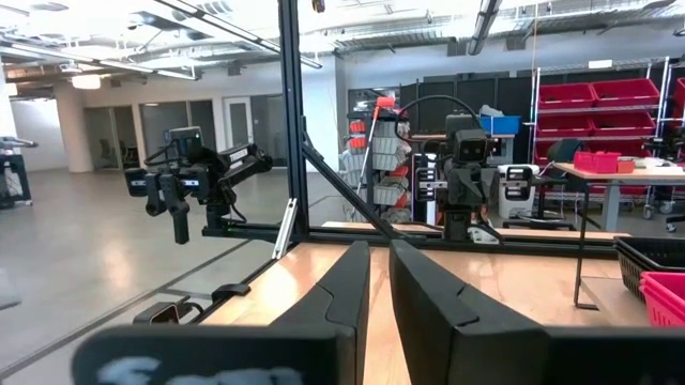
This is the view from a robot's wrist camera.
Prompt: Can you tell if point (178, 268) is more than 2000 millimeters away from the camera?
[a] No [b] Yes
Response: b

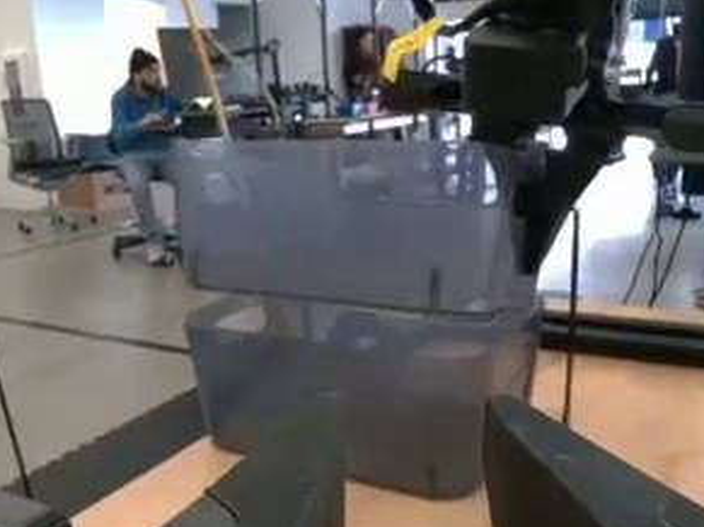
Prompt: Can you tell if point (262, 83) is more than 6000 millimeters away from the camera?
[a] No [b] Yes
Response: a

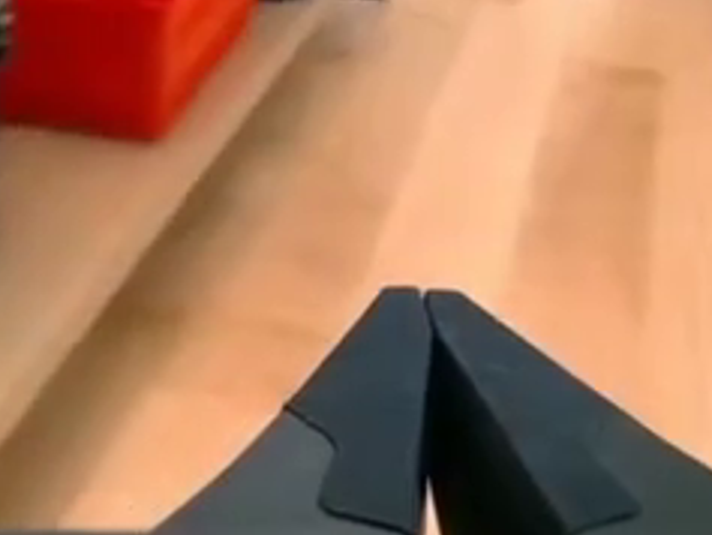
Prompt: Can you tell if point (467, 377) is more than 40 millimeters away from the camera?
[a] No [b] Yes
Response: b

